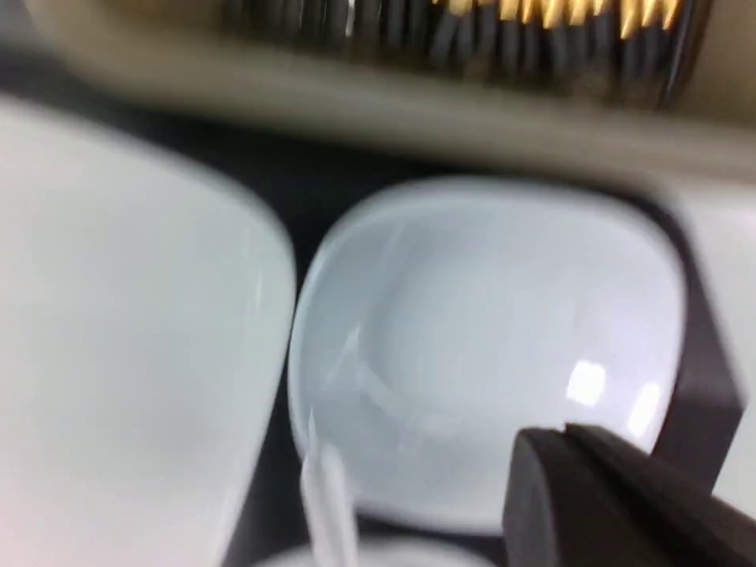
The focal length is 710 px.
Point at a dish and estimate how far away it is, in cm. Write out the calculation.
Pixel: (499, 284)
Edge pixels: (292, 337), (674, 375)
Apparent size = sqrt((674 - 292)^2 + (375 - 337)^2) = 384 px
True size: about 13.7 cm
Distance = focal length * true size / apparent size = 710 * 13.7 / 384 = 25.3 cm
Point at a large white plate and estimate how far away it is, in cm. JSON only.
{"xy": [37, 278], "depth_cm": 24.9}
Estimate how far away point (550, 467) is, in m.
0.096
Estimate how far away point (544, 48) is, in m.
0.232
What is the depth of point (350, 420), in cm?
26.4
